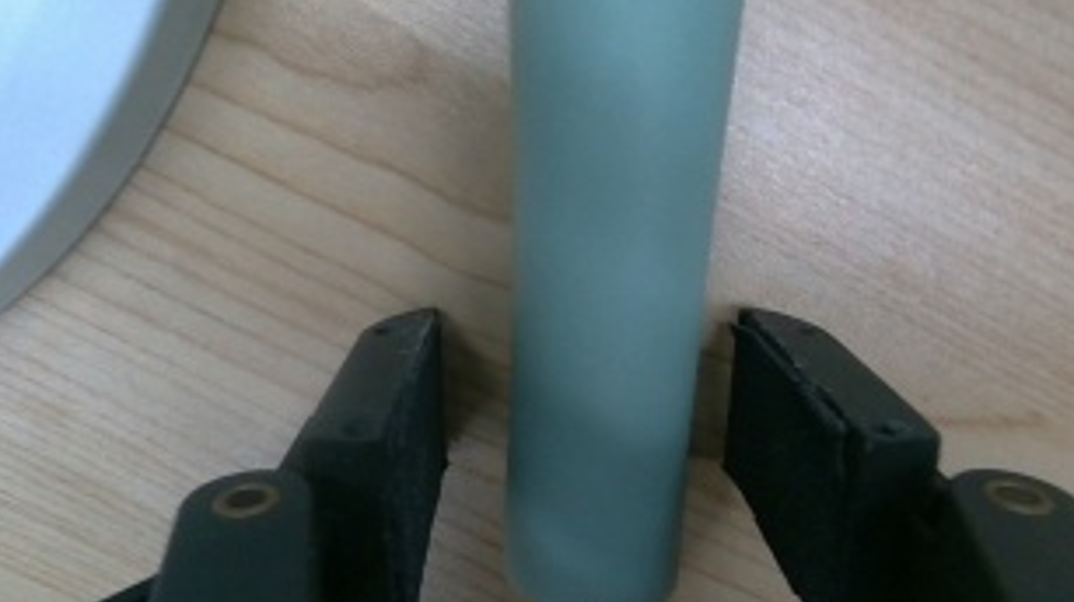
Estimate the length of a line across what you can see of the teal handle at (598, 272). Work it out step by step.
Real span ≈ 1.8 cm
Edges: (520, 272), (706, 273)
Apparent span = √((706 - 520)² + (273 - 272)²) = 186 px
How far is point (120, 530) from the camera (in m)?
0.113
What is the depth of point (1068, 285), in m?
0.105
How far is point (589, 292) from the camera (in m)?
0.072
